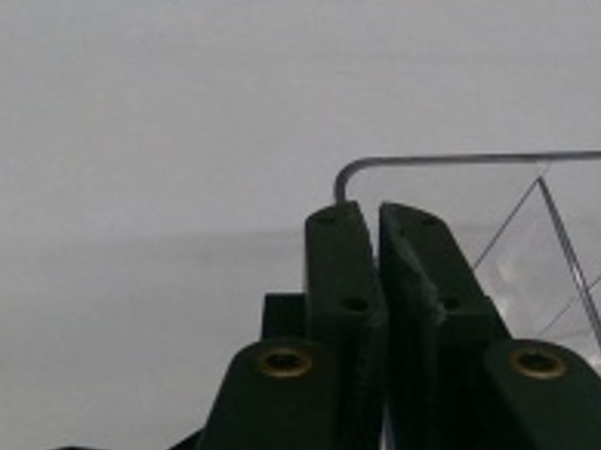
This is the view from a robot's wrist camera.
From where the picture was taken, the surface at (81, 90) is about 26 cm away.
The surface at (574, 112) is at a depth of 28 cm.
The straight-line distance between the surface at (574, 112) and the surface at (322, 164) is 12 cm.
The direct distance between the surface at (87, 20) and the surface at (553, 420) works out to 26 cm.
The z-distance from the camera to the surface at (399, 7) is 31 cm.
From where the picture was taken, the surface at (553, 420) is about 6 cm away.
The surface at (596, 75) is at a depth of 30 cm.
